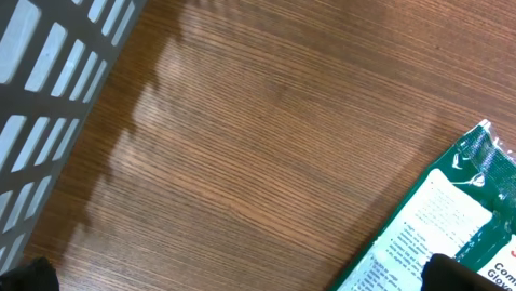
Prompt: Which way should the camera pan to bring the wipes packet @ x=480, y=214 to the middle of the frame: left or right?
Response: right

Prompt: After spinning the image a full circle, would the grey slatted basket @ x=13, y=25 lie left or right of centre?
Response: left

